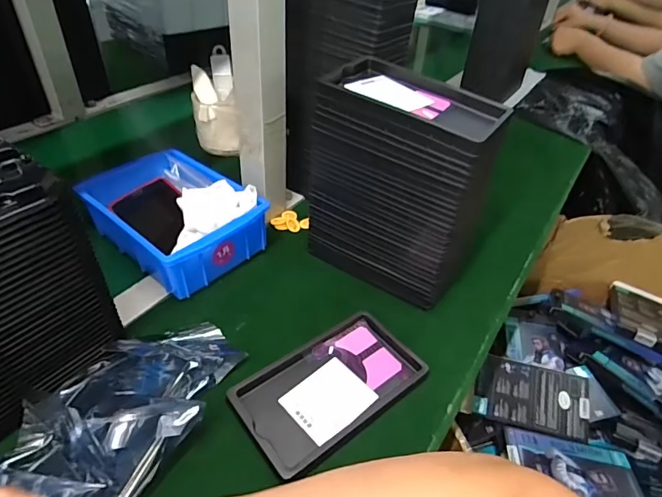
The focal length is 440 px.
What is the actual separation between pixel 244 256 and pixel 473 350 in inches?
10.42

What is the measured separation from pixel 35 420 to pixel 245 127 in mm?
338

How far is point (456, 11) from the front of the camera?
1647 mm

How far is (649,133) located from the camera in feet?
3.576

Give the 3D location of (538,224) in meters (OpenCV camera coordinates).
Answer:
(0.288, -0.034, 0.606)

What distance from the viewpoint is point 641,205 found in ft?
2.929

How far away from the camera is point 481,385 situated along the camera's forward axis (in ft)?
2.198

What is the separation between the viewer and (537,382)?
66.9 centimetres

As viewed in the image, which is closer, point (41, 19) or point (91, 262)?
point (91, 262)

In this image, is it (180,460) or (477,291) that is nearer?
(180,460)

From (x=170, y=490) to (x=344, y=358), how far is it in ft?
0.577

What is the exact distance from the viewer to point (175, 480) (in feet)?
1.079

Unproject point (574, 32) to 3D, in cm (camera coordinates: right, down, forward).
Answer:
(68.6, -60.7, 122.4)

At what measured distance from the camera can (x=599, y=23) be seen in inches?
55.75

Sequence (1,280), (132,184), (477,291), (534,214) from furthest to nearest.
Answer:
(534,214), (132,184), (477,291), (1,280)

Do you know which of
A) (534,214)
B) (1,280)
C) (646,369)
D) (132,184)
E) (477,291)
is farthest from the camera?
(646,369)

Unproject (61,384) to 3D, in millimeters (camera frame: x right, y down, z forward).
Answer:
(-223, 113, 366)

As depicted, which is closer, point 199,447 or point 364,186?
point 199,447

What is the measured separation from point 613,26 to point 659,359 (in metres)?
1.204

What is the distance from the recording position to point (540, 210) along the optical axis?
62.9 centimetres

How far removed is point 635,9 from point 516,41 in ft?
4.333

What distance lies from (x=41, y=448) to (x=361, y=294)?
313 millimetres

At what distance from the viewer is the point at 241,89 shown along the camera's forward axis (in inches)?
18.64
